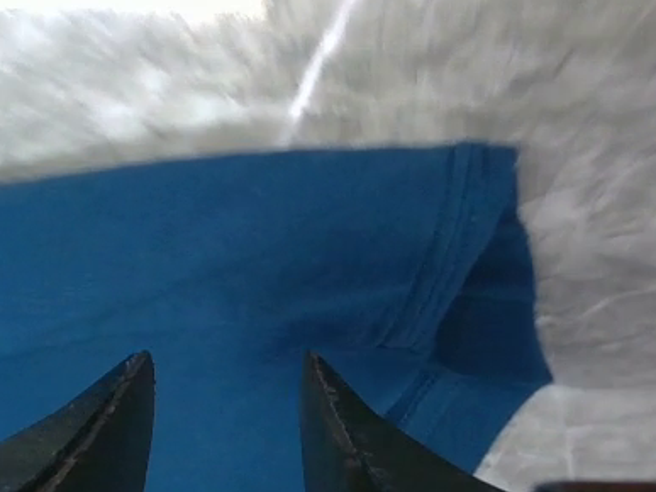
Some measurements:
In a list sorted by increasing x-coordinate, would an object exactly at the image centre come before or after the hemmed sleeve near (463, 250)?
before

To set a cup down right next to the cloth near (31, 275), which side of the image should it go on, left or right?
left

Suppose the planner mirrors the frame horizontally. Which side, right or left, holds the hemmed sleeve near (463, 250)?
left

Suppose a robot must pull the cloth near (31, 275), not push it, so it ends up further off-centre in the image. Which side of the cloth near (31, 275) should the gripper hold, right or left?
left

